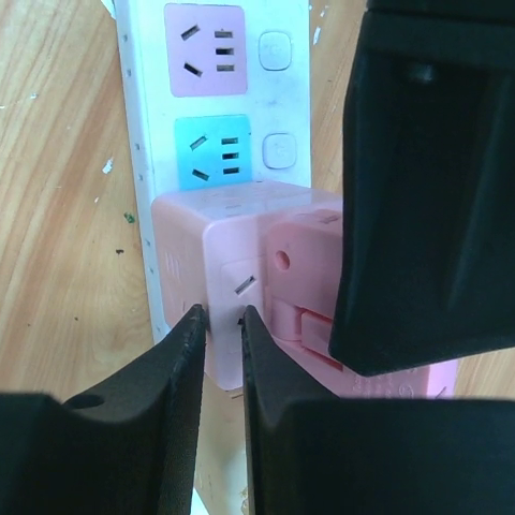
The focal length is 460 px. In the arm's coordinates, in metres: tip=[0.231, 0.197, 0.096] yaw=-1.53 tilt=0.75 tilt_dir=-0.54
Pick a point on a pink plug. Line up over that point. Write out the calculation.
Pink plug: at (307, 279)
Where the gripper would land: (160, 263)
Gap right in the image ~ 0.017 m
Gap up in the image ~ 0.016 m, ignoring height (the point only appears below the landing spot because of the viewpoint)
Image right, in the arm's axes = (cos(yaw), sin(yaw)) = (cos(-1.53), sin(-1.53)) = (0.041, -0.999)
Image up, in the arm's axes = (-sin(yaw), cos(yaw)) = (0.999, 0.041)
Move = gap right * image right + gap up * image up = 0.017 * (0.041, -0.999) + 0.016 * (0.999, 0.041) = (0.017, -0.016) m
Goal = tip + move = (0.231, 0.197) + (0.017, -0.016) = (0.248, 0.181) m
Length of the move = sqrt(0.017**2 + (-0.016)**2) = 0.023 m
Lined up already (within 0.02 m)? 0.023 >= 0.02, so no
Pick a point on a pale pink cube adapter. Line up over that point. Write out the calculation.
Pale pink cube adapter: at (193, 241)
Where the gripper would land: (160, 263)
Gap right in the image ~ -0.006 m, ignoring height (the point only appears right of the landing spot because of the viewpoint)
Gap up in the image ~ 0.023 m
Image right, in the arm's axes = (cos(yaw), sin(yaw)) = (cos(-1.53), sin(-1.53)) = (0.041, -0.999)
Image up, in the arm's axes = (-sin(yaw), cos(yaw)) = (0.999, 0.041)
Move = gap right * image right + gap up * image up = -0.006 * (0.041, -0.999) + 0.023 * (0.999, 0.041) = (0.023, 0.007) m
Goal = tip + move = (0.231, 0.197) + (0.023, 0.007) = (0.254, 0.204) m
Length of the move = sqrt(0.023**2 + 0.007**2) = 0.024 m
Lined up already (within 0.02 m)? 0.024 >= 0.02, so no
